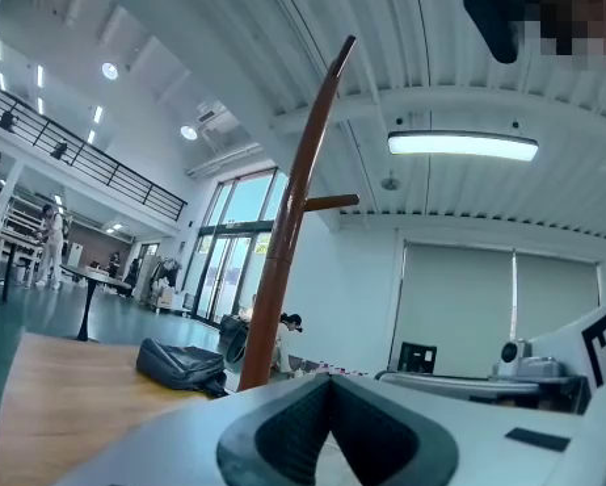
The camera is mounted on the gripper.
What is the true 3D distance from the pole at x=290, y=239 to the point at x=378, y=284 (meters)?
2.894 m.
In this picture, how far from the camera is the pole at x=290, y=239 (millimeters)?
237 mm.
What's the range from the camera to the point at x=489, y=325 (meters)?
1.935 m.
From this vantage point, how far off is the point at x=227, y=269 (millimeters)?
4940 mm.
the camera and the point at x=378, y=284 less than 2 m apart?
No.
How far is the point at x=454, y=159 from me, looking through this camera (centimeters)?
170.0 cm.
